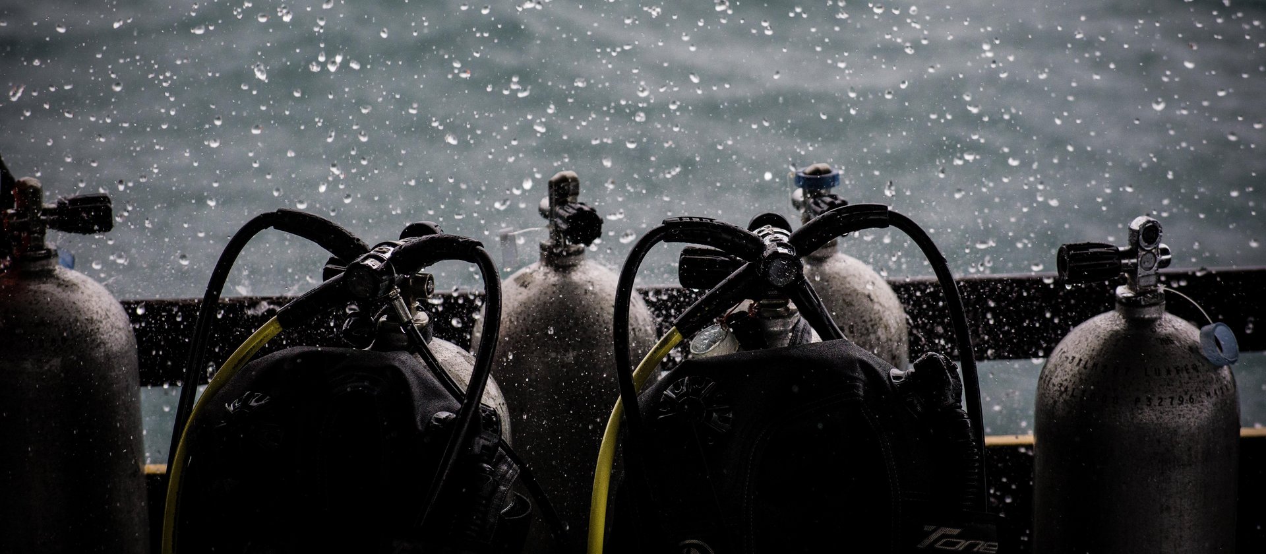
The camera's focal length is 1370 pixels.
Would you say the scuba tank located at (850, 277) or the black regulator hose located at (946, 282) is farther from the camera?
A) the scuba tank B) the black regulator hose
Answer: A) the scuba tank
Could you estimate how far the tank valve located at (1119, 258) is from the camera?
A) 277 centimeters B) 600 centimeters C) 128 centimeters D) 1299 centimeters
Answer: C) 128 centimeters
how long is the tank valve located at (1119, 258) actually, not in the image
A) 2 centimeters B) 5 centimeters C) 1 centimeter D) 10 centimeters
Answer: D) 10 centimeters
3 centimeters of clearance, enough for the black regulator hose located at (946, 282)?
A) Yes B) No
Answer: A) Yes
